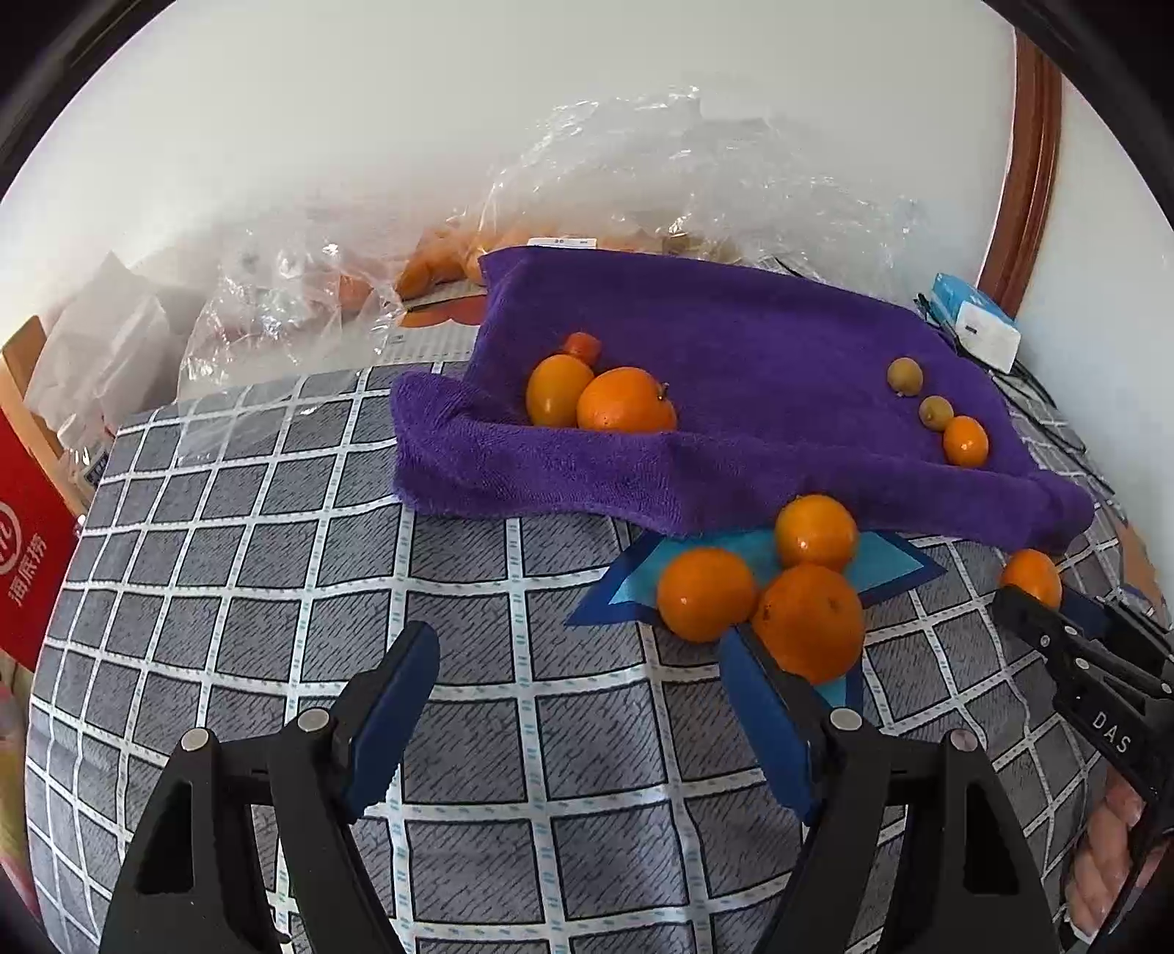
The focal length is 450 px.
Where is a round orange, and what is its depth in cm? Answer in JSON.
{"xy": [706, 591], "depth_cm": 13.2}
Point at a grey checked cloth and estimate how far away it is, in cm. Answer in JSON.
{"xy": [577, 800], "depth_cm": 11.0}
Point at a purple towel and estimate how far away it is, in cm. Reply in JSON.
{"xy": [772, 365], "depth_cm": 25.3}
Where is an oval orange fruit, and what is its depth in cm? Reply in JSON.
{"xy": [813, 528], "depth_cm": 14.8}
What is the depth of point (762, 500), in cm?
16.2
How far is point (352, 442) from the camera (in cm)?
20.0
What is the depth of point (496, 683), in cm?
13.4
